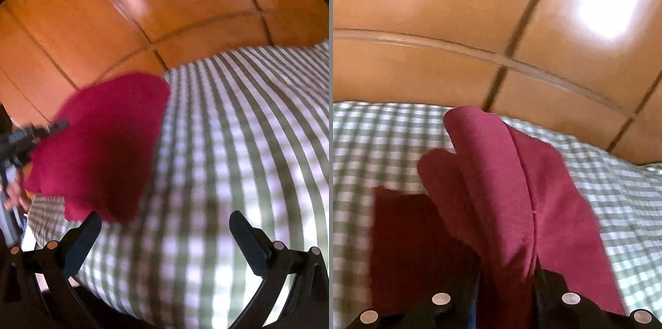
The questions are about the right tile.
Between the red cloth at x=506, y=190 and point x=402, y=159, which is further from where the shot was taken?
point x=402, y=159
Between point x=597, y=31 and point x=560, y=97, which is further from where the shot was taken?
point x=560, y=97
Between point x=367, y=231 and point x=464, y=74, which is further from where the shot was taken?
point x=464, y=74
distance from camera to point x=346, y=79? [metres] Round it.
0.37
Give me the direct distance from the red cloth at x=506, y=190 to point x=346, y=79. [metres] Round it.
0.43
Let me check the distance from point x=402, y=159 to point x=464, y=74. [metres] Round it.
0.21
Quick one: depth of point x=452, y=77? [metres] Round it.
0.43
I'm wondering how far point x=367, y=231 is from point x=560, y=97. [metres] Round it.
0.46
